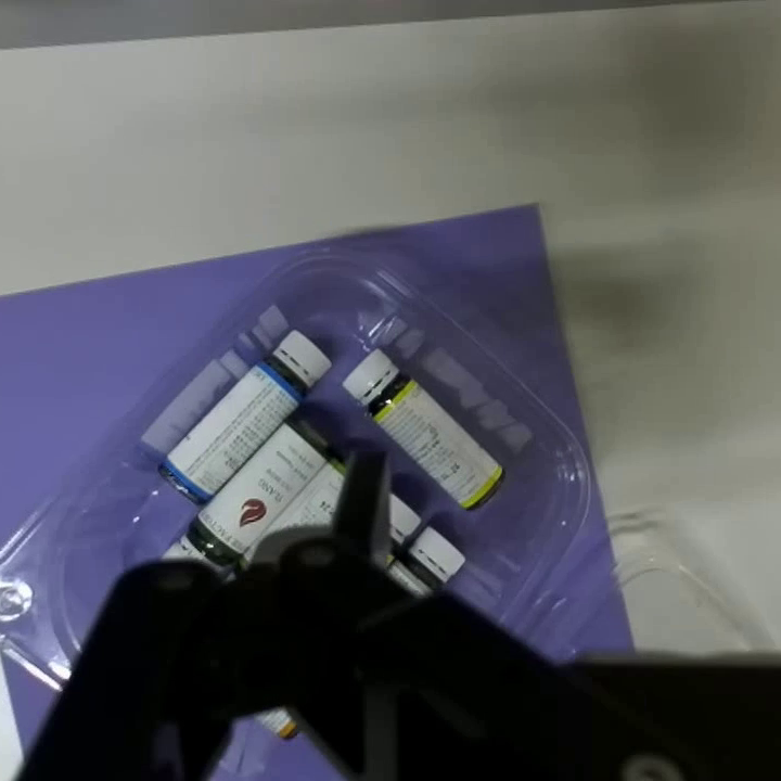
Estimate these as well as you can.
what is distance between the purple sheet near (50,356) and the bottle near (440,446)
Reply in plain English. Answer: My estimate is 162mm.
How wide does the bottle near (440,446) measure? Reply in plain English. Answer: About 23mm.
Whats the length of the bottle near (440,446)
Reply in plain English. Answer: About 78mm, I think.
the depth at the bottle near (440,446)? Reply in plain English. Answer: Close to 332mm.
